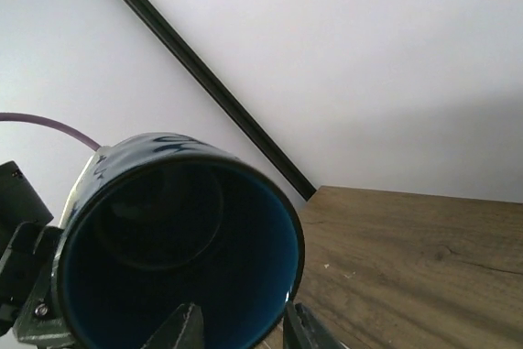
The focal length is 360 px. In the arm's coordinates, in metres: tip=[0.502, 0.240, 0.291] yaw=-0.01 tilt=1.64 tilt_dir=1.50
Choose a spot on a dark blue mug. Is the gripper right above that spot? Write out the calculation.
Dark blue mug: pixel (175, 223)
Where the gripper would land: below the image
Gap right in the image ≈ -0.040 m
Gap up in the image ≈ 0.105 m
Image right, in the arm's axes = (cos(yaw), sin(yaw)) = (cos(-0.01), sin(-0.01)) = (1.000, -0.010)
Image up, in the arm's axes = (-sin(yaw), cos(yaw)) = (0.010, 1.000)
Move = gap right × image right + gap up × image up = -0.040 × (1.000, -0.010) + 0.105 × (0.010, 1.000) = (-0.039, 0.105) m
Goal = tip + move = (0.502, 0.240) + (-0.039, 0.105) = (0.463, 0.345) m
Length of the move = √((-0.039)² + 0.105²) = 0.112 m
Lined up (within 0.02 m)? 0.112 ≥ 0.02, so no
